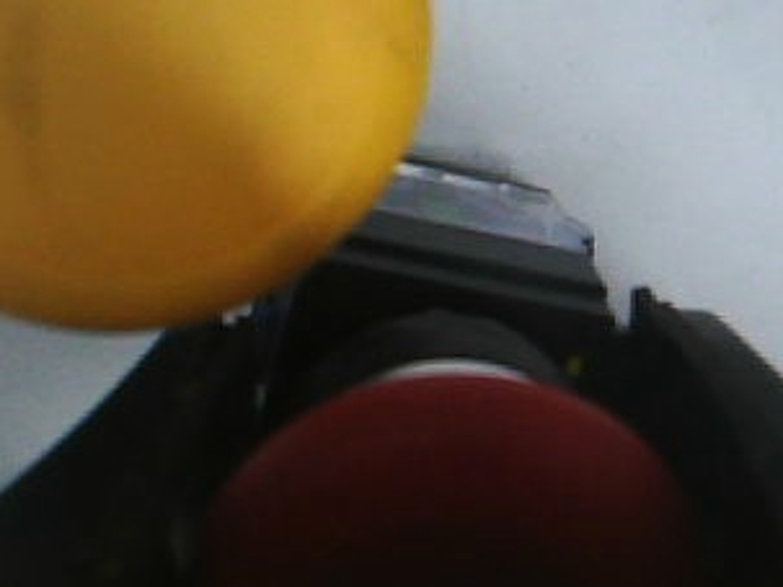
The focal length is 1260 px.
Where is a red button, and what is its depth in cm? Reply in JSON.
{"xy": [450, 580], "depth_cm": 8.9}
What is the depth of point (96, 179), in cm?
7.6
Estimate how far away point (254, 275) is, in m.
0.081
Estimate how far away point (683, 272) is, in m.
0.182
